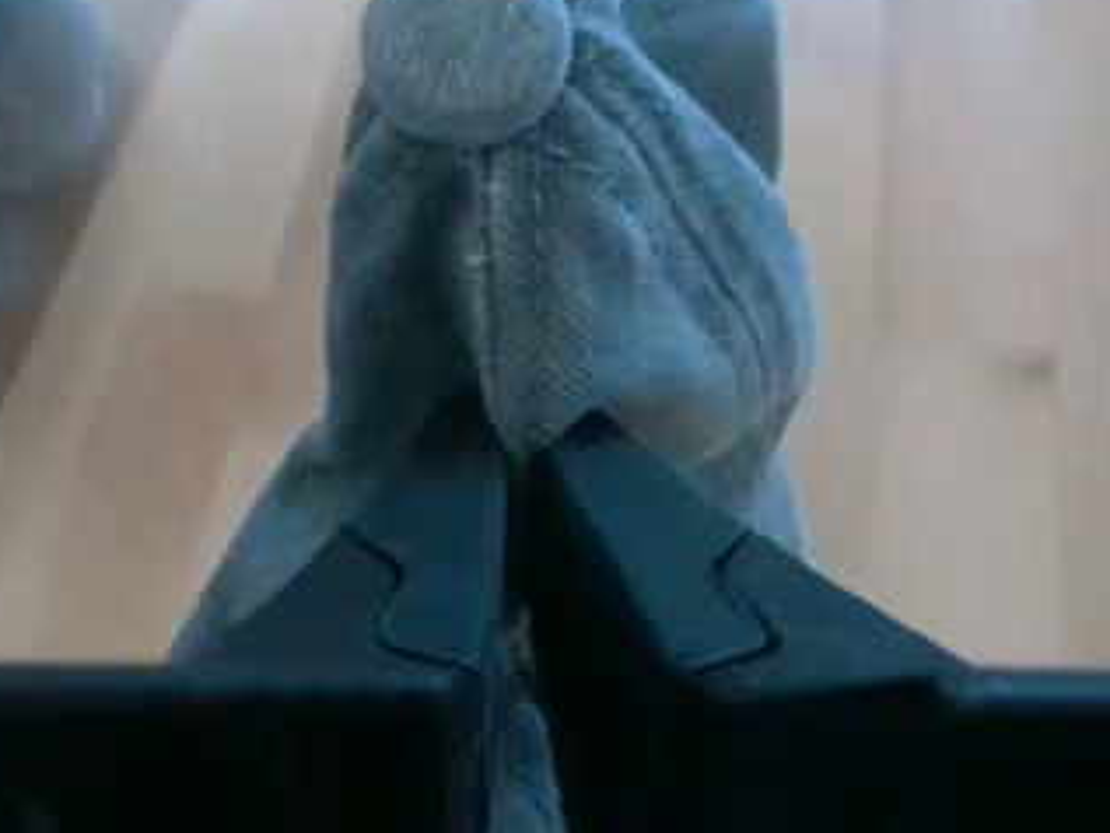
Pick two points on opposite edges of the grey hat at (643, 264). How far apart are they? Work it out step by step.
Actual span ≈ 5.0 cm
Edges: (342, 175), (812, 315)
Span in the image = √((812 − 342)² + (315 − 175)²) = 490 px
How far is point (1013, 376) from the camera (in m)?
0.32
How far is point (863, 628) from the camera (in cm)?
6.2
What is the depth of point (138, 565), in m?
0.34
